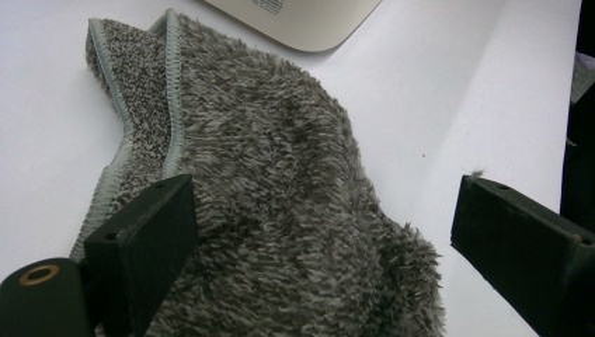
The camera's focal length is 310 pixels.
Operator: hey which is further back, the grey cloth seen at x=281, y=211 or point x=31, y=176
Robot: point x=31, y=176
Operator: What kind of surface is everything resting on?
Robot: It is resting on a plain white, flat surface.
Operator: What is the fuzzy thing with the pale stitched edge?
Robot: A grey cloth
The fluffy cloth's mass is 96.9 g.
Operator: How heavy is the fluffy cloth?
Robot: The fluffy cloth has a mass of 96.9 g.
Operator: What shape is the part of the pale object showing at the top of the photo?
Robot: It has a smooth, rounded corner.
